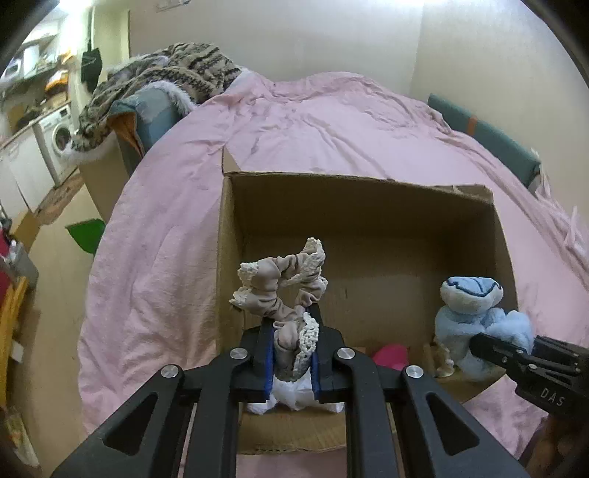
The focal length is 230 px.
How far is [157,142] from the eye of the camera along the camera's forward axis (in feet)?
1.214

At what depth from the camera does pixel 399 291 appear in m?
0.239

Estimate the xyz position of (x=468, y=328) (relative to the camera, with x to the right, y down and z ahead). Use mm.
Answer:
(138, 61, 130)

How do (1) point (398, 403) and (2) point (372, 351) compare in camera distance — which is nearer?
(1) point (398, 403)

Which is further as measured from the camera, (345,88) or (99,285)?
(345,88)

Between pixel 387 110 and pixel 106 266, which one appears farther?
pixel 387 110

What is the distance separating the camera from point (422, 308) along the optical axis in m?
0.234

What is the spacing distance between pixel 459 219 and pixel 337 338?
0.747 feet

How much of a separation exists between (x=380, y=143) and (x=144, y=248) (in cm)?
72.6

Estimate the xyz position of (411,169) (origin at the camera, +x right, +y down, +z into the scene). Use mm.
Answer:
(326, -219, 531)

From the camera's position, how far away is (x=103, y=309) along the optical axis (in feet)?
0.678

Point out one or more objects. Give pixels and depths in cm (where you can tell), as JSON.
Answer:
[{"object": "pink duvet", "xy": [331, 121], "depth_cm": 78.2}, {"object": "washing machine", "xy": [55, 136]}, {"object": "open cardboard box", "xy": [368, 206], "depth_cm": 19.3}]

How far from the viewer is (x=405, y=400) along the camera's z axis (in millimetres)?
57

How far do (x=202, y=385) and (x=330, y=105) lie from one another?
122.4 centimetres

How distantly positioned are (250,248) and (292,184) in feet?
0.328

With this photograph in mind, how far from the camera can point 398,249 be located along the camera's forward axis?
0.848 feet

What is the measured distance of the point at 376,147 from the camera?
0.613m

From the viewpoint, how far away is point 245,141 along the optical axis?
19.71 inches
